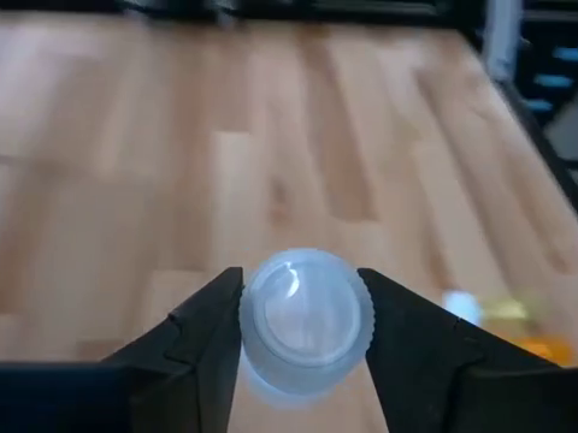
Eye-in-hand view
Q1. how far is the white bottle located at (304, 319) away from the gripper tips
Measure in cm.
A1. 2.1 cm

